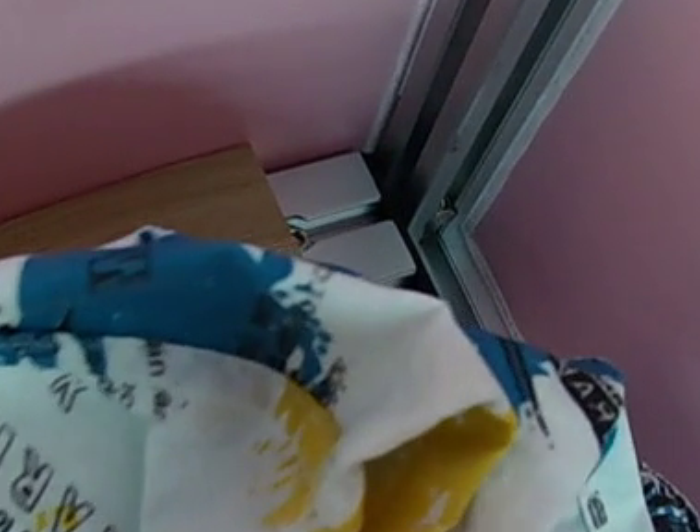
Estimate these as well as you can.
The cloth at (89, 527) and the spot at pixel (599, 60): which is further from the camera? The spot at pixel (599, 60).
In this image, which is closer: the spot at pixel (95, 67) or the spot at pixel (242, 89)? The spot at pixel (95, 67).
How far does the spot at pixel (486, 12) lie from the point of view of this shot? Round it. Say it as you would aloud. Twenty centimetres.
please estimate depth for the spot at pixel (599, 231)
Round it. Say it as you would aloud. Twenty-three centimetres.
Let me know the depth of the spot at pixel (226, 115). Round it. Say it as you would aloud. Twenty-four centimetres.
Checking: how far is the spot at pixel (684, 436) from my camera right now? Round it. Say it as you would aloud. Twenty-two centimetres.
